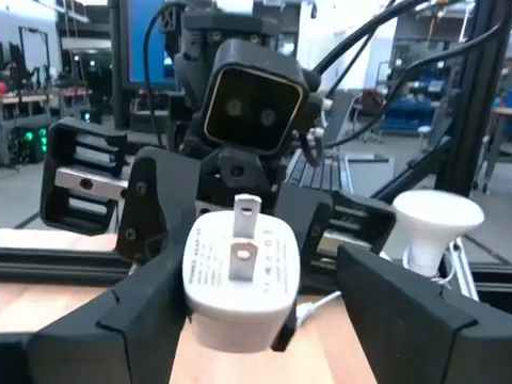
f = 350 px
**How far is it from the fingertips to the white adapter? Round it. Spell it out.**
One inch

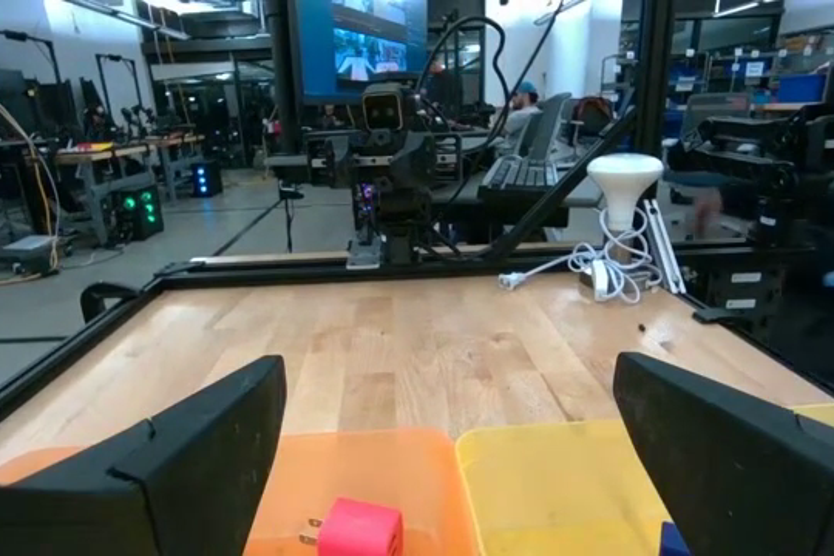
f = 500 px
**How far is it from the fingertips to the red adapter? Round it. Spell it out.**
Eight inches

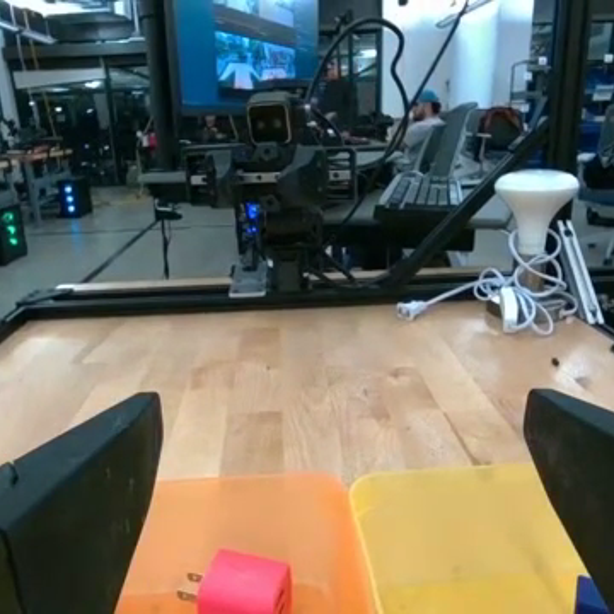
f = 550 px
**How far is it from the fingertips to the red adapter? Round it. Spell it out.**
Eight inches

